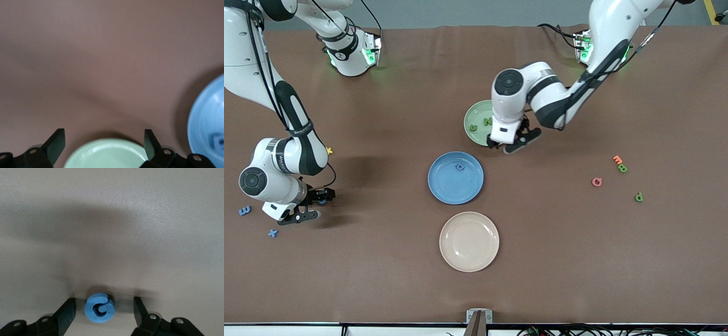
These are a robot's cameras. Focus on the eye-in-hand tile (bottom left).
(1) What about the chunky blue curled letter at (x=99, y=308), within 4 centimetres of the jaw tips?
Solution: Yes
